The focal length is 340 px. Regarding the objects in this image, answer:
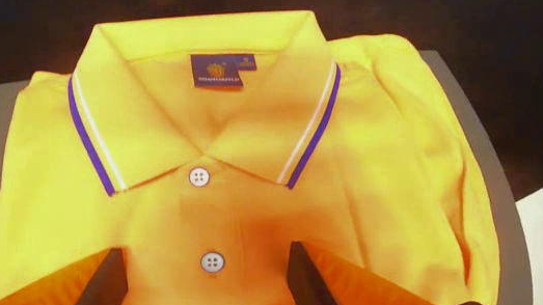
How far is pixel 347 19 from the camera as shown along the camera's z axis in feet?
2.167

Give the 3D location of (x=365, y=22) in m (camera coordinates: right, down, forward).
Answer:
(0.226, -0.324, 0.681)

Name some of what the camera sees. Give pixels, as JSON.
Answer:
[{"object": "folded yellow polo shirt", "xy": [240, 174]}]

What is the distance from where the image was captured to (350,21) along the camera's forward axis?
0.666 m

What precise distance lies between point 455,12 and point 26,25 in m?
0.995

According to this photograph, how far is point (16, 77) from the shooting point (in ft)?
1.770

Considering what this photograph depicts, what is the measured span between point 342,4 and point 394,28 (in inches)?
7.12

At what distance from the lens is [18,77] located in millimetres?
541

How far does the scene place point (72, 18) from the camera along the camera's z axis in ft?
1.537

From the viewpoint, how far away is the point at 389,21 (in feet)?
2.278

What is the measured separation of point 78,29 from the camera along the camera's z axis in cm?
49.4

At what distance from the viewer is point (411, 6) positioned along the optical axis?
0.667m

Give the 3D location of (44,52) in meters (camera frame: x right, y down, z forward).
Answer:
(-0.436, -0.217, 0.511)

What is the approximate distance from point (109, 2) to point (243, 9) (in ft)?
0.817
